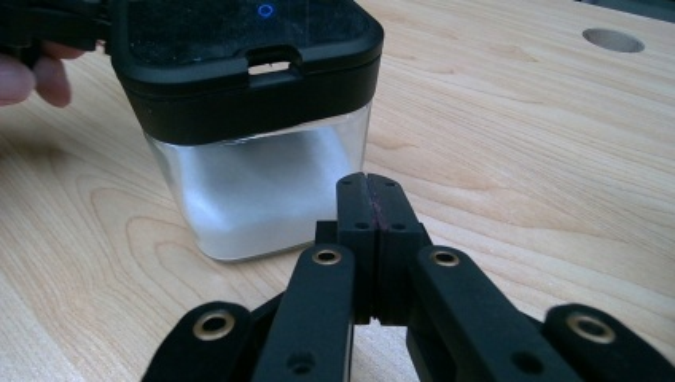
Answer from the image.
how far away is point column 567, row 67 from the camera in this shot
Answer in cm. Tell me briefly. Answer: 26.9 cm from the camera.
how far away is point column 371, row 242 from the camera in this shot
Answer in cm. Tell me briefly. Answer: 7.9 cm from the camera.
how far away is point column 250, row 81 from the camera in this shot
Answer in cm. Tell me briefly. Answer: 8.6 cm from the camera.
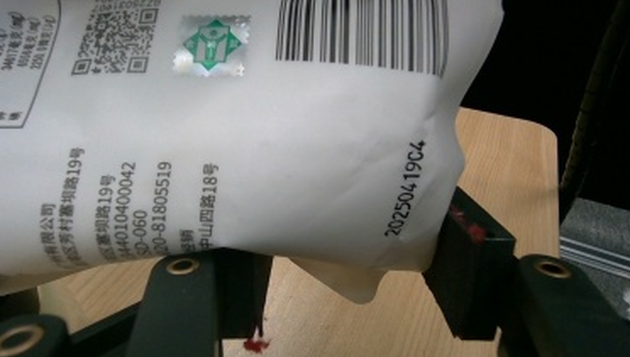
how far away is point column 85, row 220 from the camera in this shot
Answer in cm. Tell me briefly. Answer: 6.0 cm from the camera.
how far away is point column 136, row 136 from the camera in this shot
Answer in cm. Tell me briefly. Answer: 6.2 cm from the camera.
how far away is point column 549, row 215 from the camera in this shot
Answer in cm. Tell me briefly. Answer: 23.0 cm from the camera.
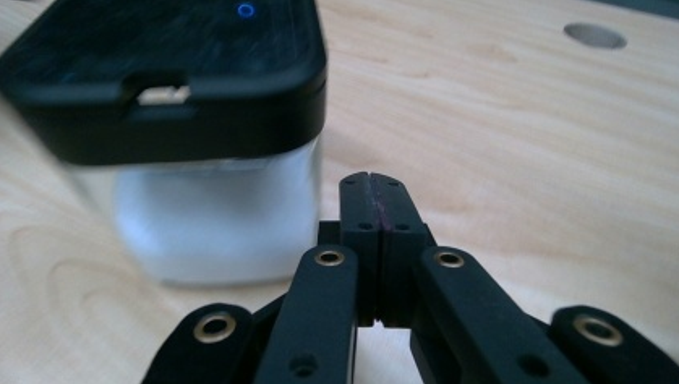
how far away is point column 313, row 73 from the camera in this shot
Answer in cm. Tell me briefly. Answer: 8.2 cm from the camera.
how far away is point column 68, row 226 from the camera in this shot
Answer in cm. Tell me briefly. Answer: 15.1 cm from the camera.
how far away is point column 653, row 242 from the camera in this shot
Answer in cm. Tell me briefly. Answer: 15.7 cm from the camera.
